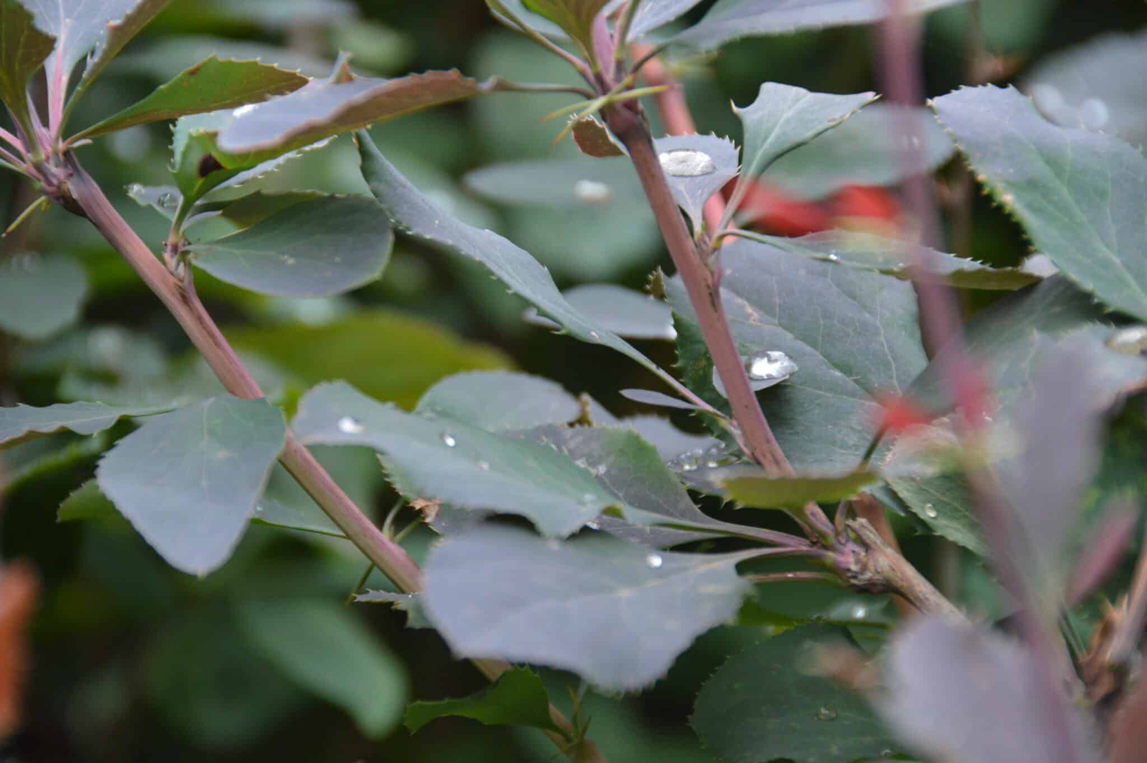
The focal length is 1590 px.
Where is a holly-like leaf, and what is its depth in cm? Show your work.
Pixel: (457, 461)
Endpoints: (298, 406), (619, 505)
Apparent size = √((619 − 298)² + (505 − 406)²) = 336 px
Physical size ≈ 3.8 cm
Distance = focal length × physical size ÷ apparent size = 1590 × 3.8 ÷ 336 = 18.0 cm
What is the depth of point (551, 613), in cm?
16.4
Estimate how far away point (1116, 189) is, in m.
0.208
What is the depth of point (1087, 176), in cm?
20.7
